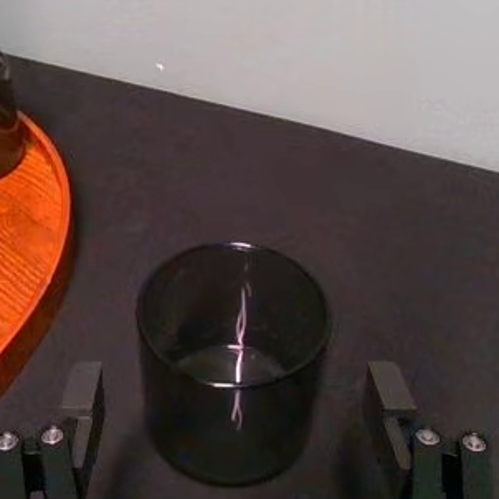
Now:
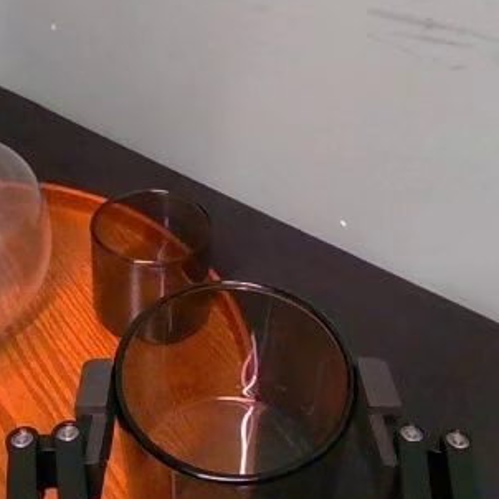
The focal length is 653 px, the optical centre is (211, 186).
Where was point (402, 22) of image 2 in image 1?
out of view
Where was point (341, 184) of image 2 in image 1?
[148, 26]
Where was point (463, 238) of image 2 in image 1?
[262, 52]
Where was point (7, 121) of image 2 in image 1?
out of view
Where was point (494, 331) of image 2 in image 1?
[302, 132]
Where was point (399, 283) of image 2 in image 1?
[215, 109]
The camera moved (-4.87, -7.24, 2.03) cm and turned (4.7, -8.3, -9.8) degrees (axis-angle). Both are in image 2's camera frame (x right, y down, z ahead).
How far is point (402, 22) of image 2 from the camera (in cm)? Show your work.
Same point in image 1: out of view, so can't triangulate
Depth by eye ≈ 36.8 cm
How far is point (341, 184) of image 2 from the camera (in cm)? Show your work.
Same point in image 1: (148, 26)
Lens distortion: small
Without the rotation = (148, 26) rotated by (-4.7, 8.3, 9.8) degrees = (266, 82)
Parallax in y = 82 - 184 = -102 px
Pixels from centre = 82 - 186 = -104 px
Depth = (focal length · move down - pixels from centre · move ahead) / parallax = (653 · (-7.24) - (-104) · 2.03) / (-102) = (-4727.72 - (-211.12)) / (-102) = -4516.6 / (-102) = 44.3 cm
